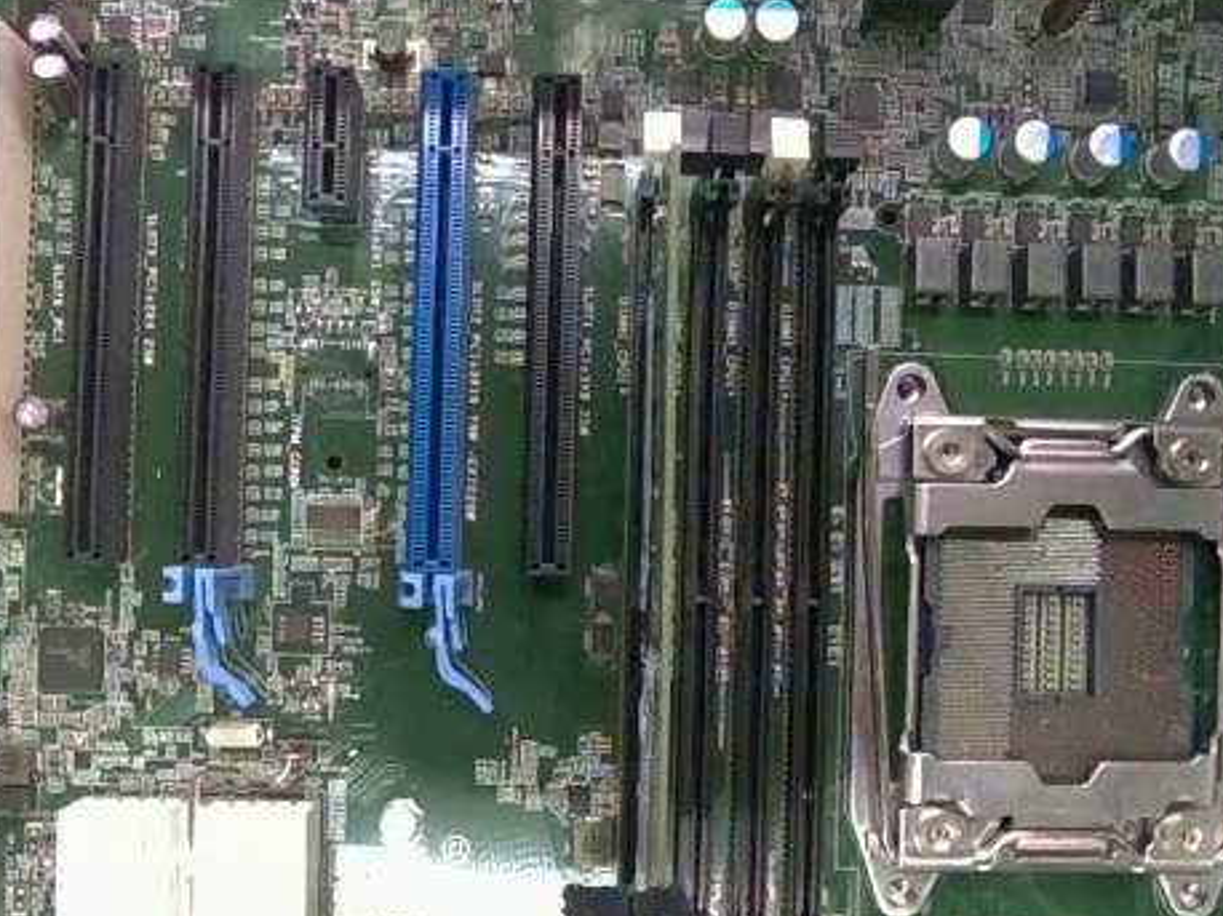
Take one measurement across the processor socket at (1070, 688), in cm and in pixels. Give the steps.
Actual span ≈ 8.2 cm
Endpoints: (1068, 868), (1074, 422)
Apparent span = sqrt((1074 - 1068)^2 + (868 - 422)^2) = 446 px
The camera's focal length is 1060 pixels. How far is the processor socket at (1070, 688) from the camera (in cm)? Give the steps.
Distance from the camera = focal length * actual span / apparent span = 1060 * 8.2 / 446 = 19.5 cm
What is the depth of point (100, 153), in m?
0.189
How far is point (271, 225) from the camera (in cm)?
19.5
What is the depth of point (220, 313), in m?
0.188
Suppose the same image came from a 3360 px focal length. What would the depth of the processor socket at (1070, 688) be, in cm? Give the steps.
Distance from the camera = focal length * actual span / apparent span = 3360 * 8.2 / 446 = 61.8 cm
